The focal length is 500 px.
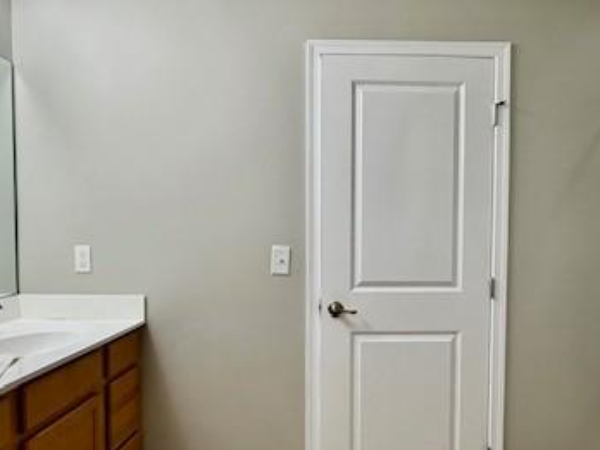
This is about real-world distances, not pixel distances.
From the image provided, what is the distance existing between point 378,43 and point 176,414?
70.4 inches

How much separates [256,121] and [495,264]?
46.7 inches

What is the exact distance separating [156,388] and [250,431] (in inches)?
17.6

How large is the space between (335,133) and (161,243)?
87cm

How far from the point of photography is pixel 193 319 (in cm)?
216

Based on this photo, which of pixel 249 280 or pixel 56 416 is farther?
pixel 249 280

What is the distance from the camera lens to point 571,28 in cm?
206

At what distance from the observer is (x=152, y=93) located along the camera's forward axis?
7.15 ft

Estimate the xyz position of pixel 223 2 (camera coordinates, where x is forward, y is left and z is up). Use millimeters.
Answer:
(2163, 310, 927)

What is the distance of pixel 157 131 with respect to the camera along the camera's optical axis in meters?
2.18

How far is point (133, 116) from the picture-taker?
86.0 inches

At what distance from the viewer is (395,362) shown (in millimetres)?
2080

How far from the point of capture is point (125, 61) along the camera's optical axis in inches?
86.2

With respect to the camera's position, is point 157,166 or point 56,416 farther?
point 157,166

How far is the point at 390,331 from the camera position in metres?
2.08

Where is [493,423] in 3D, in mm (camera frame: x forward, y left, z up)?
(2047, -842, -858)

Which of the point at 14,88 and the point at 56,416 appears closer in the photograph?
the point at 56,416

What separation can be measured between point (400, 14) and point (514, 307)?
52.7 inches

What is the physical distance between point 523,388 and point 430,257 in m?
0.70

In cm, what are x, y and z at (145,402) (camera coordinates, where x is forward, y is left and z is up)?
(216, 65, -76)

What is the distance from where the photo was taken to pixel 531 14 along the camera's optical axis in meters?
2.07
